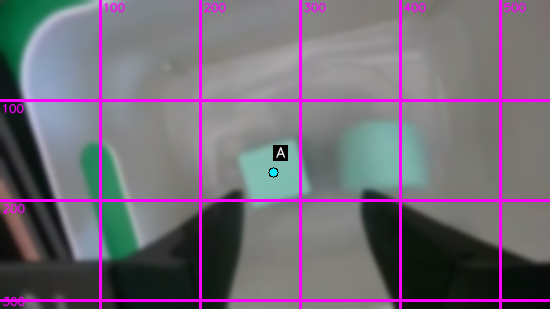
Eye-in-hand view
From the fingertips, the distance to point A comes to 3.5 cm.
